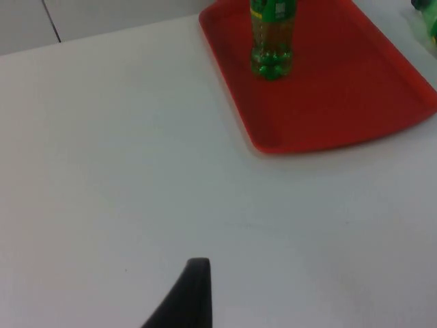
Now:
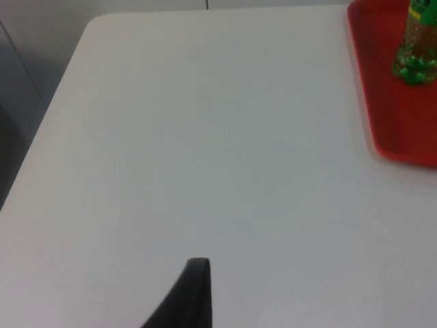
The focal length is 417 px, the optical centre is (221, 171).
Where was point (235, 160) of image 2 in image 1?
[122, 192]
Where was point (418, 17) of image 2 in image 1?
[260, 17]
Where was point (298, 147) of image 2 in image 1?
[183, 162]
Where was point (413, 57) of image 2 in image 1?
[267, 54]
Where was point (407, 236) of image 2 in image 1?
[299, 221]
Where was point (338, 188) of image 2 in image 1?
[229, 193]
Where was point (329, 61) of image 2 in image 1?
[193, 71]
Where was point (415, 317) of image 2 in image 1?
[323, 296]
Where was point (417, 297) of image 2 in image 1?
[321, 277]
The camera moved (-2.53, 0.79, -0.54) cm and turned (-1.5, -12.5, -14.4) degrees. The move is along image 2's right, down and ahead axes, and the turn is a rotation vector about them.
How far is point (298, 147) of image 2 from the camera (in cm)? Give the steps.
Same point in image 1: (183, 162)
Lens distortion: small
Without the rotation = (183, 162) rotated by (1.5, 12.5, 14.4) degrees = (278, 153)
Shift in x = 278 - 298 = -20 px
Pixels from centre = 278 - 221 = 57 px
Depth = (focal length × move right - pixels from centre × move ahead) / shift = (417 × (-2.53) - 57 × (-0.54)) / (-20) = (-1055.01 - (-30.78)) / (-20) = -1024.23 / (-20) = 51.2 cm
